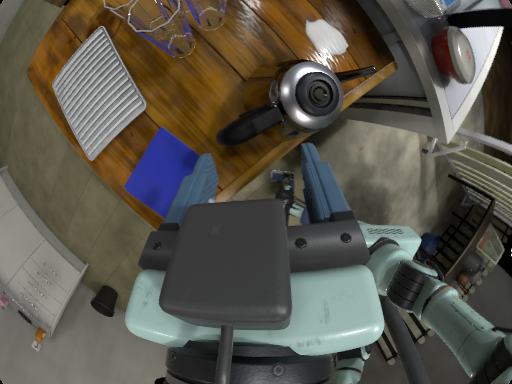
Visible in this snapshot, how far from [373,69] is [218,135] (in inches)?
9.15

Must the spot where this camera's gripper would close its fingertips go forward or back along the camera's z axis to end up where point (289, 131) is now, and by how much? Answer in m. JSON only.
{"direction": "forward", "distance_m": 0.093}

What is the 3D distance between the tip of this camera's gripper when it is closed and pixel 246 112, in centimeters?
15.9

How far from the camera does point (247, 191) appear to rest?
1.203 m

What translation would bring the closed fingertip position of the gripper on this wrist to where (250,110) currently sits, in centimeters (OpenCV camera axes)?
(-0.9, -9.4, 10.6)

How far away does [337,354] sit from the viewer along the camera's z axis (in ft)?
1.390

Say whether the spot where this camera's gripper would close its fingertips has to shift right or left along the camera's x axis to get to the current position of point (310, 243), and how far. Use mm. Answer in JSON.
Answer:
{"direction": "right", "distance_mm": 19}

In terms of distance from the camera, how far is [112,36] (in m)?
0.228

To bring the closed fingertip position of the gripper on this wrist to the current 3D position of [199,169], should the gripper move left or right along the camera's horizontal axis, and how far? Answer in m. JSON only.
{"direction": "left", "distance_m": 0.042}

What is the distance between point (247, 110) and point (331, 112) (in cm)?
14.7

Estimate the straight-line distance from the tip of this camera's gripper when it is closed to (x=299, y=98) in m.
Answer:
0.094

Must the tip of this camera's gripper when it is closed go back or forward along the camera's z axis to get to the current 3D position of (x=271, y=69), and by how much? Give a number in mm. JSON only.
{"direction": "forward", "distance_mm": 64}

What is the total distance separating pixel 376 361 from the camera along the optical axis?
1.465m

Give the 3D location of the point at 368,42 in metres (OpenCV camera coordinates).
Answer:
(0.270, -0.358, 0.302)

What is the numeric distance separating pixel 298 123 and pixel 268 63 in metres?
0.129

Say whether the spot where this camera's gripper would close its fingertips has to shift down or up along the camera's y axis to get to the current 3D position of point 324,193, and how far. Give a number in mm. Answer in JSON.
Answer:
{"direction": "down", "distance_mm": 26}

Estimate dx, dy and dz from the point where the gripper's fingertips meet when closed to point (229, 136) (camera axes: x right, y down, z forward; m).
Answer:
(-0.032, -0.040, 0.060)

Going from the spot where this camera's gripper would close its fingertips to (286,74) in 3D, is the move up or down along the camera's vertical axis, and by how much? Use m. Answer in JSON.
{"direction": "up", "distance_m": 0.108}

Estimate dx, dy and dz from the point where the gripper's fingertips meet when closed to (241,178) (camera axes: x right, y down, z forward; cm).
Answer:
(-3.2, -0.4, 24.7)

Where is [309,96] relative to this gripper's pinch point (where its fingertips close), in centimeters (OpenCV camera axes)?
(5.8, -8.1, 3.3)
